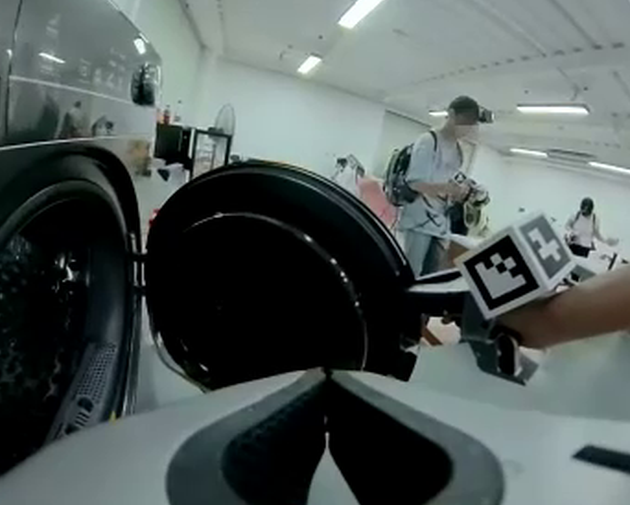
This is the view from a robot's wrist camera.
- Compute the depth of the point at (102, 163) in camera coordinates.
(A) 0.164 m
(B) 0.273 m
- (B)
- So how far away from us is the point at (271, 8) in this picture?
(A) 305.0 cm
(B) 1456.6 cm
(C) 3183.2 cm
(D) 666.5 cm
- (A)
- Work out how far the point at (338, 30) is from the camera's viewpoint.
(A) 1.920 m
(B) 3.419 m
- (B)
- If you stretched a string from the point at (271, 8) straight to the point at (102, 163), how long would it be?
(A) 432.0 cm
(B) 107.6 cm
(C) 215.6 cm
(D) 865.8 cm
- (A)
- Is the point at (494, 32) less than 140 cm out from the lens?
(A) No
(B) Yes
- (A)
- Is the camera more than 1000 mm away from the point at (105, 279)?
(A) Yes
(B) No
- (B)
